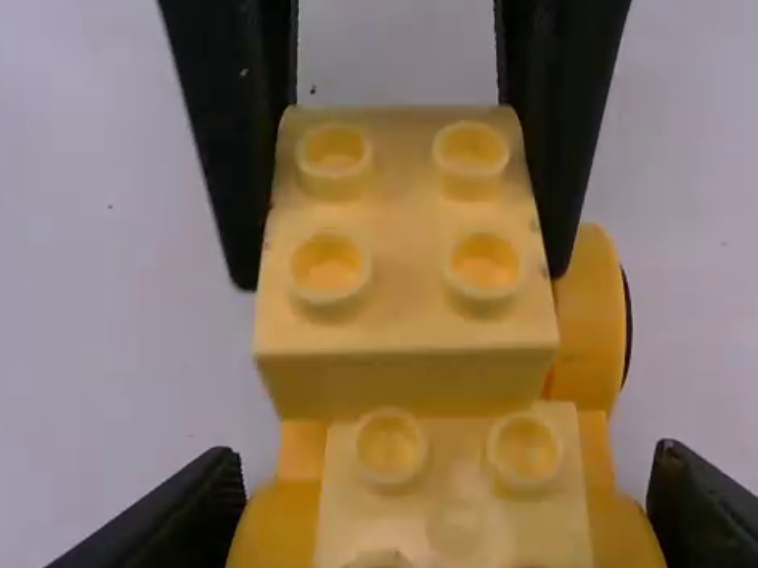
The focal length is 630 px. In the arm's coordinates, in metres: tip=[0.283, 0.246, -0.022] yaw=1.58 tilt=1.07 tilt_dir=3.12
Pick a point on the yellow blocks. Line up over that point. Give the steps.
Yellow blocks: pixel (408, 340)
Going straight down, the gripper lands at: (444, 480)
Offset right in the picture ~ -0.006 m
Offset up in the picture ~ 0.004 m
Picture right, in the arm's axes = (cos(yaw), sin(yaw)) = (cos(1.58), sin(1.58)) = (-0.009, 1.000)
Picture up, in the arm's axes = (-sin(yaw), cos(yaw)) = (-1.000, -0.009)
Move = offset right * picture right + offset up * picture up = -0.006 * (-0.009, 1.000) + 0.004 * (-1.000, -0.009) = (-0.004, -0.006) m
Goal = tip + move = (0.283, 0.246) + (-0.004, -0.006) = (0.279, 0.240) m
Length of the move = sqrt((-0.004)**2 + (-0.006)**2) = 0.007 m
Lined up already (within 0.02 m)? 0.007 < 0.02, so yes
